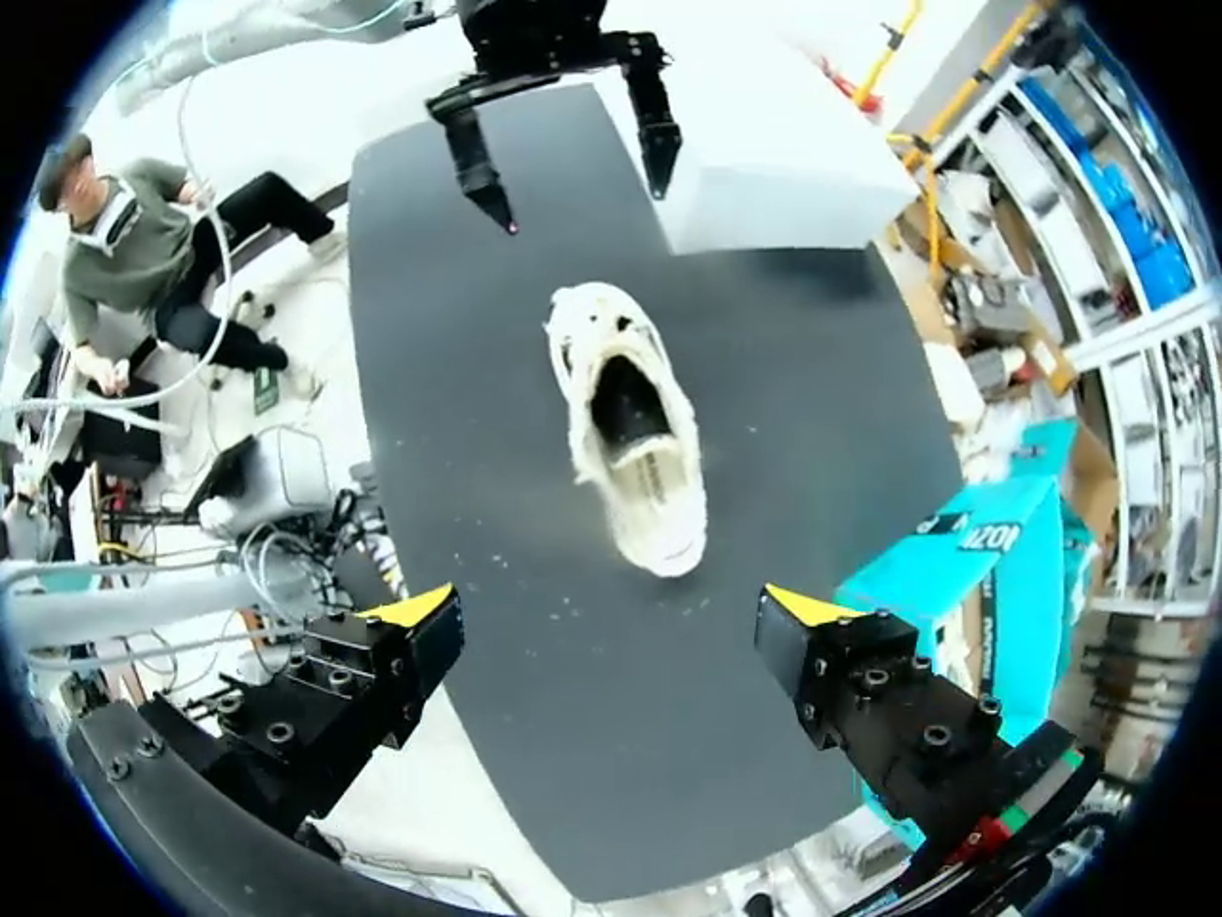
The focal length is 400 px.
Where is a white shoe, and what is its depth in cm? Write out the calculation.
Location: (634, 438)
Opposite edges: (569, 443), (694, 417)
Size in pixels = √((694 − 569)² + (443 − 417)²) = 128 px
Physical size ≈ 8.7 cm
Depth = focal length × physical size ÷ size in pixels = 400 × 8.7 ÷ 128 = 27.2 cm
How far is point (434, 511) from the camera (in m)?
0.352
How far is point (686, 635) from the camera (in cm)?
35.5
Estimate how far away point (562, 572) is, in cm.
35.4
